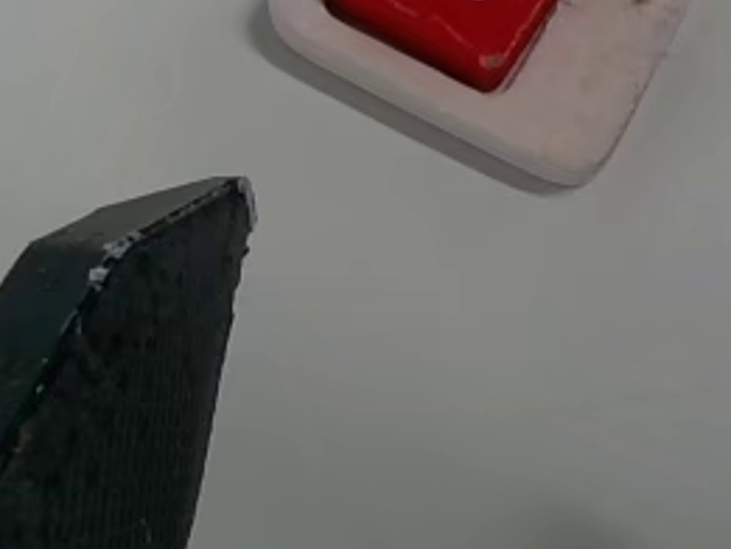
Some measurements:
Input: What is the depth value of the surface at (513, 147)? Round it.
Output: 16cm
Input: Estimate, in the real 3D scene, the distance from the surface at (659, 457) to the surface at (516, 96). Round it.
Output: 6cm
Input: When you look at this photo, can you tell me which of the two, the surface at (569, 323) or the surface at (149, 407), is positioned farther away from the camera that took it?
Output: the surface at (569, 323)
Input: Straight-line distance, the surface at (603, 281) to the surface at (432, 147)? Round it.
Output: 3cm
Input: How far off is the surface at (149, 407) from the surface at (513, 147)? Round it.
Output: 9cm
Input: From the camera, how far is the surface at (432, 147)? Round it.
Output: 16cm
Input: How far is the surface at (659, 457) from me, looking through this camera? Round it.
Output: 15cm
